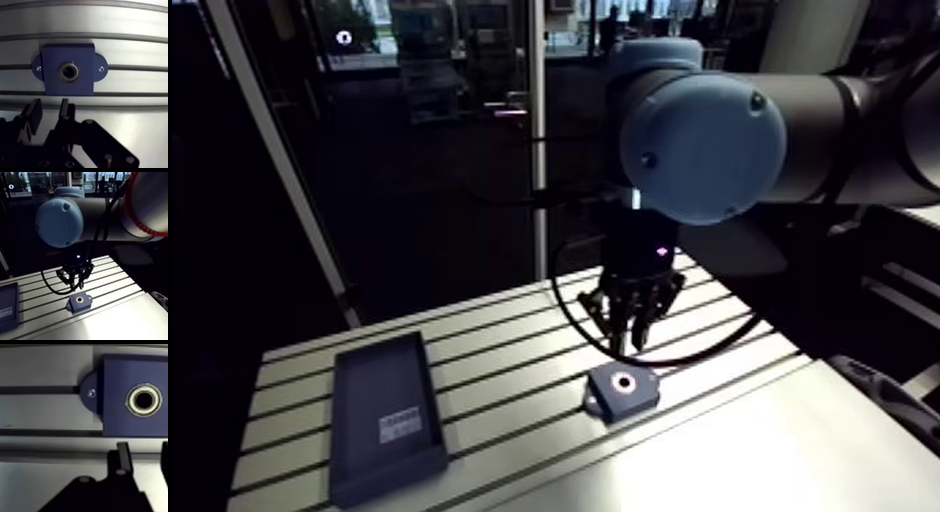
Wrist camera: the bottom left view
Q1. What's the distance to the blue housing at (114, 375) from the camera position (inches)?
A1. about 9.3 in

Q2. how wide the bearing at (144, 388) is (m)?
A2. about 0.032 m

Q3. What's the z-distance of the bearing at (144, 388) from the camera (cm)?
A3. about 24.0 cm

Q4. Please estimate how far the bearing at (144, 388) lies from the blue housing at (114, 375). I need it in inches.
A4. about 1.1 in

